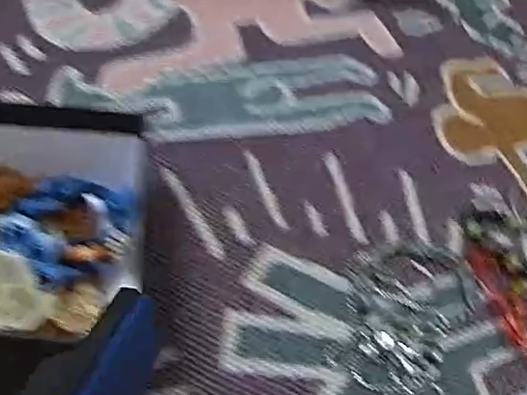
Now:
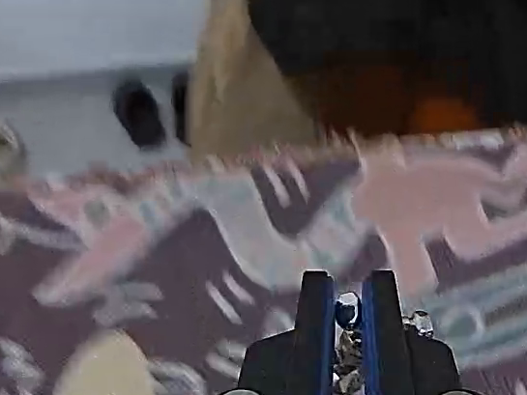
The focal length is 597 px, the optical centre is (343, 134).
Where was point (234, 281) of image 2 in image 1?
[29, 42]
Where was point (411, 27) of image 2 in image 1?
out of view
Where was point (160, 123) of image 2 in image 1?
hidden
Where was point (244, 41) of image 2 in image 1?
out of view
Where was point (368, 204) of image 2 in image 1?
out of view
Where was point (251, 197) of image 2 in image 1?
out of view
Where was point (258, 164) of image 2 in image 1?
out of view
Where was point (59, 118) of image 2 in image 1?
out of view
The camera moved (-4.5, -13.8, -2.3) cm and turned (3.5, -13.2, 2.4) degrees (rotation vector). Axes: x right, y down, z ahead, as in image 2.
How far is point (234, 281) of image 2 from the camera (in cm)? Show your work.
In image 1: (29, 42)
Lens distortion: too large to triangulate
Depth ≈ 41.9 cm
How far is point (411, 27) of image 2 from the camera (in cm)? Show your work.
In image 1: out of view, so can't triangulate
Depth ≈ 65.0 cm
